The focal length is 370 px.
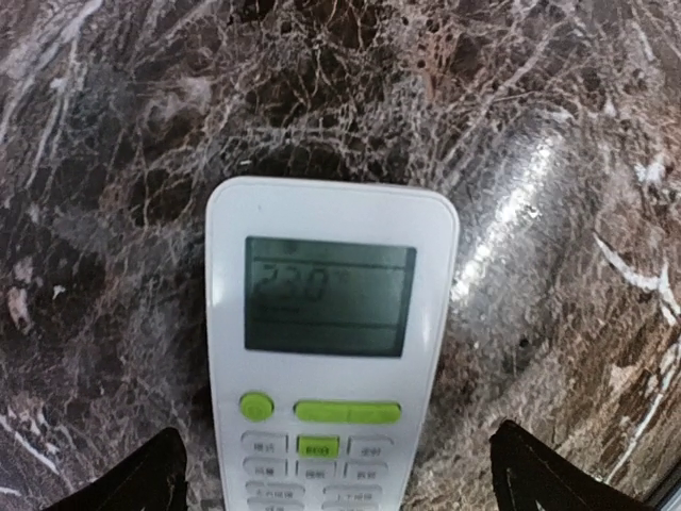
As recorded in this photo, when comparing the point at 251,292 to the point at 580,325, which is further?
the point at 580,325

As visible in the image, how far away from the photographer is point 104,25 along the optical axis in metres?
0.075

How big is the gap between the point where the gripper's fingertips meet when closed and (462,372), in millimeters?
43

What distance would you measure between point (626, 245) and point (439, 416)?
0.086 meters

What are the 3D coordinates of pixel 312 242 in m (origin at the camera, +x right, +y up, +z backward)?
(-0.004, 0.003, -0.076)

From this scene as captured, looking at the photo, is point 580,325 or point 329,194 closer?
point 329,194

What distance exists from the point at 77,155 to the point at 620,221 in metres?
0.168

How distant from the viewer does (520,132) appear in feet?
0.286

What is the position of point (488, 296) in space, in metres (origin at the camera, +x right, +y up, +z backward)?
(0.045, -0.011, -0.097)

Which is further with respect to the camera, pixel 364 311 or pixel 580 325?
pixel 580 325

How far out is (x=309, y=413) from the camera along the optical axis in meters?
0.085

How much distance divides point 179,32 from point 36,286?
0.089 meters

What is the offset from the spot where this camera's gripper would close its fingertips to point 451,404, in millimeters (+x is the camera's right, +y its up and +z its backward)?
(35, 8, -12)

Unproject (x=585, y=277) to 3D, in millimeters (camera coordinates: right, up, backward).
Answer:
(81, -7, -97)

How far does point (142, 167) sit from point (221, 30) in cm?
4.1

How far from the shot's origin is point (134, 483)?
0.211 feet

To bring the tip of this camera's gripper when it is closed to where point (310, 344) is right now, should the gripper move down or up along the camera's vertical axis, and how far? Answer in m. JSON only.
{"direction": "up", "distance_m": 0.034}

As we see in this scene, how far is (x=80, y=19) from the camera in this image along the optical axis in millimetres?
74

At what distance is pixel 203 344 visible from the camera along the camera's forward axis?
9.6 cm

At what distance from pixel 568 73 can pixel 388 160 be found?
0.211 ft

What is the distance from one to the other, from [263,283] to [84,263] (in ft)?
0.193

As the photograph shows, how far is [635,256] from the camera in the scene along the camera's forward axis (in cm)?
9.7

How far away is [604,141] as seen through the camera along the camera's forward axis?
88 millimetres

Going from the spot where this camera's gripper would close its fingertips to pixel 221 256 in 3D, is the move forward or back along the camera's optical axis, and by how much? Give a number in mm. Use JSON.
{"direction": "back", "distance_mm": 17}

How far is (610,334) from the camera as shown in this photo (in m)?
0.103
